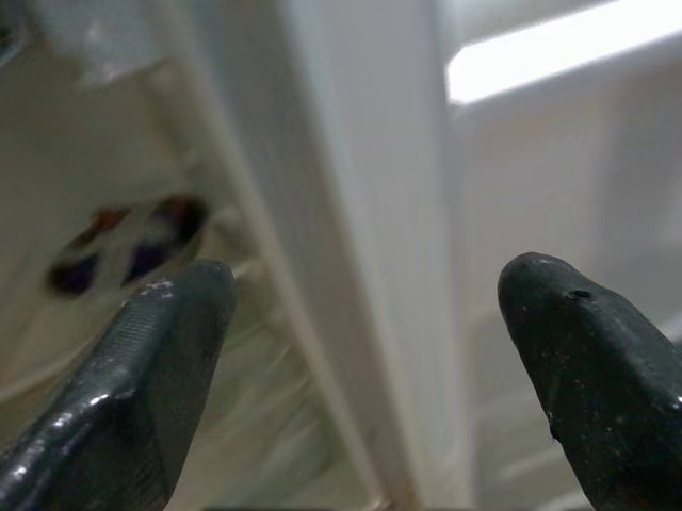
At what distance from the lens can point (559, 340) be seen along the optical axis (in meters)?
0.078

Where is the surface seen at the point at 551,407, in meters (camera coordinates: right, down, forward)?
(0.040, 0.029, 0.081)

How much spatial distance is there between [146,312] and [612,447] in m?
0.075

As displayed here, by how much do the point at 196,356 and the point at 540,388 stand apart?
66mm

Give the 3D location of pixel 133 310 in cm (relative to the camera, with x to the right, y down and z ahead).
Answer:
(-3.4, 0.9, 7.0)

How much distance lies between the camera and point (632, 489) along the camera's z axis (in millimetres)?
61

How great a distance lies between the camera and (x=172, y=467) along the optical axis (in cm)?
7.0

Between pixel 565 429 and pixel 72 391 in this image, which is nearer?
pixel 72 391

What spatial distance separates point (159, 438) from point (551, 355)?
0.227ft

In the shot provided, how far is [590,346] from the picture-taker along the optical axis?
0.068 meters

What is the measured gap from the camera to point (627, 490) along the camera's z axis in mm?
62

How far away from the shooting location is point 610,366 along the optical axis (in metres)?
0.064

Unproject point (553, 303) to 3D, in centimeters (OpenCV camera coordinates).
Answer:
(3.9, 0.9, 8.0)

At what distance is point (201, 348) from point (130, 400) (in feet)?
0.067

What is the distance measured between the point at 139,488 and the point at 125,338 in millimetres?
22

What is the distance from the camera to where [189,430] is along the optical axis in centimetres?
7.6

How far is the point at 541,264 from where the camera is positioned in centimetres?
9.1

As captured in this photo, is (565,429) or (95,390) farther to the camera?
(565,429)

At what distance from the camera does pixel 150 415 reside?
0.063m
